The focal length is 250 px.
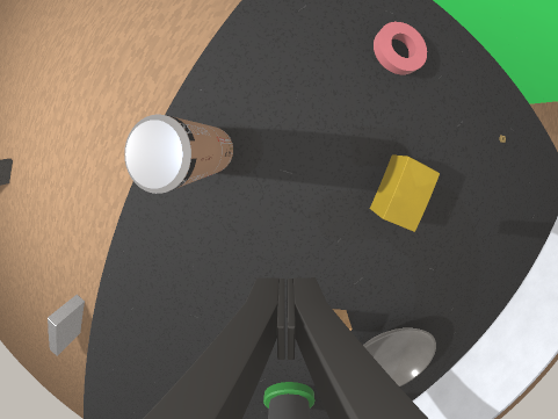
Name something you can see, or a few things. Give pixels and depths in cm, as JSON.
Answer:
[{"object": "bowl", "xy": [403, 352], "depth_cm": 33.9}, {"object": "block", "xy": [404, 192], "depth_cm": 23.4}, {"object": "can", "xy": [174, 152], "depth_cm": 14.5}]

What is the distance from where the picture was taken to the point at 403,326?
32.9cm

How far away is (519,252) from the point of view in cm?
29.5

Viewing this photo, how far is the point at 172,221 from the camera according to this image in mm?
299

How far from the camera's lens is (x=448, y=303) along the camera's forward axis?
318mm

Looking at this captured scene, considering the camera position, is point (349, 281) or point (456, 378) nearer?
point (349, 281)

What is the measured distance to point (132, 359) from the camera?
1.233ft

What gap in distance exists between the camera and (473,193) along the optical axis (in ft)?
0.90

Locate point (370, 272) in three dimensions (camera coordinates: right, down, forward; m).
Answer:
(0.118, 0.082, 0.306)

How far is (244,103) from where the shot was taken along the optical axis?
10.31 inches

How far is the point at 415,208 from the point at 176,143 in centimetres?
23.1

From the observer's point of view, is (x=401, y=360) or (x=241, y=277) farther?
(x=401, y=360)

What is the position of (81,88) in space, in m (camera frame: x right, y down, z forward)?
(-1.055, -0.617, 0.938)

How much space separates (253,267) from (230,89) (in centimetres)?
21.4

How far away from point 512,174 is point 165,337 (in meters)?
0.61

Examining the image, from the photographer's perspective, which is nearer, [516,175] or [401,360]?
[516,175]

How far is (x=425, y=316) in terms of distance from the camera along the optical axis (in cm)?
32.4

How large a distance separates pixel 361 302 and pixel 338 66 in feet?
0.99
